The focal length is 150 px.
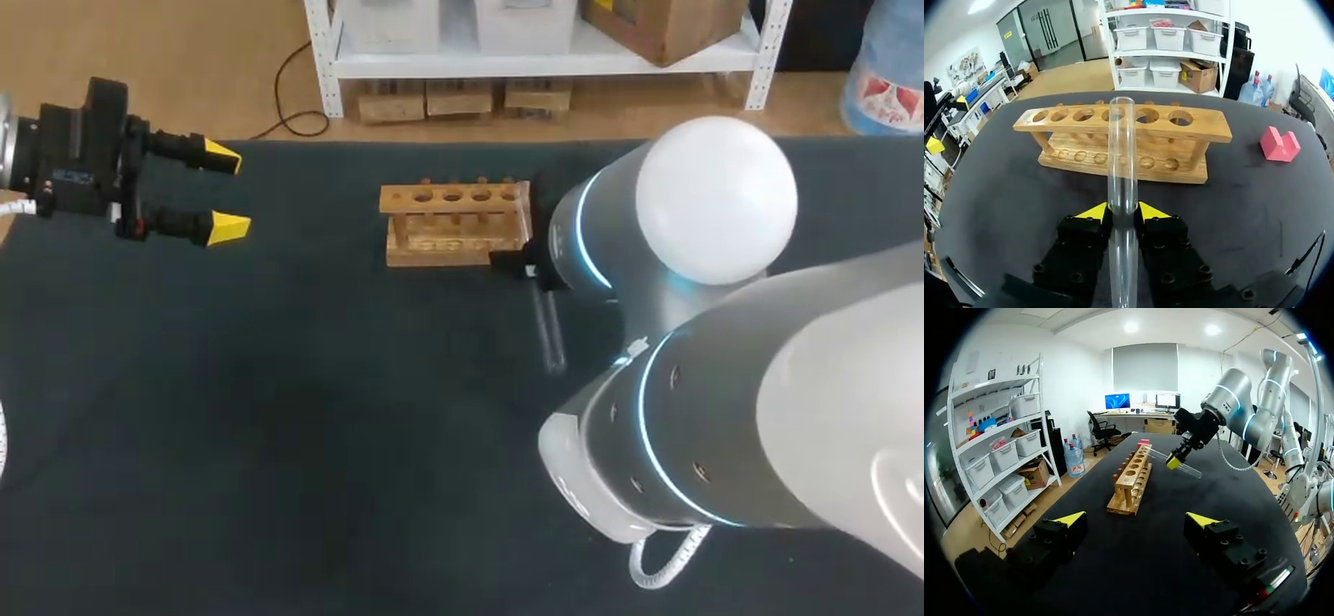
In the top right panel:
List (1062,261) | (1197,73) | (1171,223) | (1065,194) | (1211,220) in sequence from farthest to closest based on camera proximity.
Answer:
(1197,73)
(1065,194)
(1211,220)
(1171,223)
(1062,261)

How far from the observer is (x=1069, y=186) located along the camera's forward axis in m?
0.186

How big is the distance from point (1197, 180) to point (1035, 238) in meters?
0.216

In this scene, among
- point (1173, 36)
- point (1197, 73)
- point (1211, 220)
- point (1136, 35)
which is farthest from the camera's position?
point (1197, 73)

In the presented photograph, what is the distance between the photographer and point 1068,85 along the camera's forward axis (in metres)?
2.103

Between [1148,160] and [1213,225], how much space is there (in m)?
0.112

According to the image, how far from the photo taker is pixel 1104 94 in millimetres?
316

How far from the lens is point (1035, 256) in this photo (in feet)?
0.412

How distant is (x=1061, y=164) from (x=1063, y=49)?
3717 millimetres

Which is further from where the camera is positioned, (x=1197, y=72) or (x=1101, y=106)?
(x=1197, y=72)

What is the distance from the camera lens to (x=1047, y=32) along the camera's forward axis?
2.211 metres

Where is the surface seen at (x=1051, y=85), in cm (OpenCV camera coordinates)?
(-141.1, -121.7, 224.8)

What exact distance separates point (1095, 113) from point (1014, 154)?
225mm

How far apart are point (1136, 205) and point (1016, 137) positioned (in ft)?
1.030

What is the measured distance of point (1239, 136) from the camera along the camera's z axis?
0.206 metres

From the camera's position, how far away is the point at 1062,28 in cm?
216.6

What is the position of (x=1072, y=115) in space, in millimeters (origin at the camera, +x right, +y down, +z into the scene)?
(-56, -37, 138)

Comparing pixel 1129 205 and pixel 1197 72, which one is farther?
pixel 1197 72

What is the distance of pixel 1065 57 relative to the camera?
2.773 meters

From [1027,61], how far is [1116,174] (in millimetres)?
4574

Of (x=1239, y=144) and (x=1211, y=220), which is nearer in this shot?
(x=1211, y=220)

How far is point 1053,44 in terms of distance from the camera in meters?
2.486

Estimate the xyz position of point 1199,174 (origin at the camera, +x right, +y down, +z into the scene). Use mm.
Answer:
(83, 25, 160)
